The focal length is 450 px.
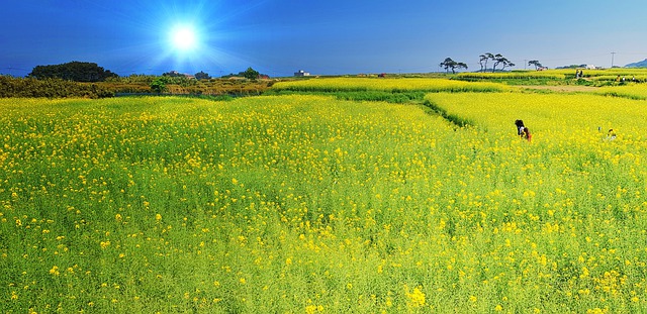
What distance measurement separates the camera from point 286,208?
9664 millimetres

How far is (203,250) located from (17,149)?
1077cm

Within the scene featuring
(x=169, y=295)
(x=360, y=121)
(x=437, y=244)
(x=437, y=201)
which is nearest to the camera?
(x=169, y=295)

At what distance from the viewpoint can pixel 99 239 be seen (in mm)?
7836

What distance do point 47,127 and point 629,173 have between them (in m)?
20.0

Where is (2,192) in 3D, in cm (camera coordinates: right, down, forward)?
(-752, 83, 1044)

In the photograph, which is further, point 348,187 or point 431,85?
point 431,85

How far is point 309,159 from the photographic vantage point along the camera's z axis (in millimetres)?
13031

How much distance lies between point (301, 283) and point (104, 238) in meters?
4.03

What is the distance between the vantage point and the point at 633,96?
3372cm

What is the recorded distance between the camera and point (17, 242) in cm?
773

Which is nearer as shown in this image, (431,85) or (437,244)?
(437,244)

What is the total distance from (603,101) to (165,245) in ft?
97.7

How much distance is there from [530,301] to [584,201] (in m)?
4.70

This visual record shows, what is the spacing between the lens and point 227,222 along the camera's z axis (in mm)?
8594

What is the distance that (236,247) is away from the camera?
7.24m

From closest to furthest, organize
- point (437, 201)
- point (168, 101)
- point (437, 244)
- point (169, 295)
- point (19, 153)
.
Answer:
point (169, 295)
point (437, 244)
point (437, 201)
point (19, 153)
point (168, 101)

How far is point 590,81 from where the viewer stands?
56.2 metres

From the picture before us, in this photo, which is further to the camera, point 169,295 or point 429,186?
point 429,186

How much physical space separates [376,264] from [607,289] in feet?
10.1

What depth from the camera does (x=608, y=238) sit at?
25.3ft

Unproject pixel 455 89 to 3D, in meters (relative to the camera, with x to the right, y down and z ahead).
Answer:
(12.82, -6.58, 43.28)

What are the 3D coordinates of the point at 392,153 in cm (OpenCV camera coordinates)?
(208, -9, 1338)
